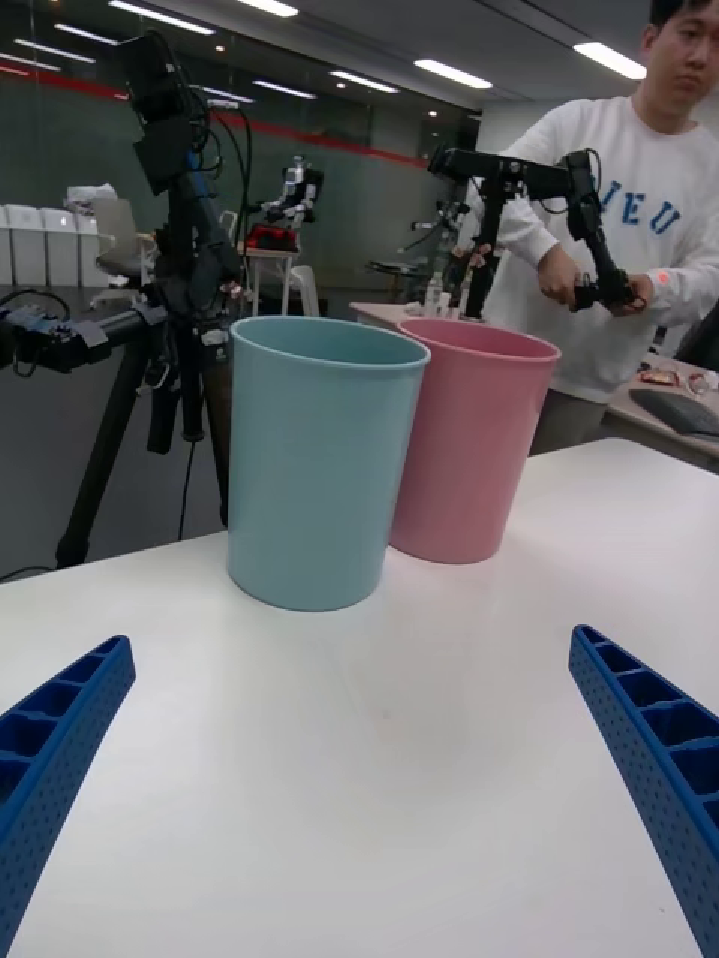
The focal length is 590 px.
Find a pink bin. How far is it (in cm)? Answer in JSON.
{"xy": [478, 410], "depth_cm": 49.7}
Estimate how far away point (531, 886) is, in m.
0.315
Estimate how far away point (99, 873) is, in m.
0.277
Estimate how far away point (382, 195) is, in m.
5.180
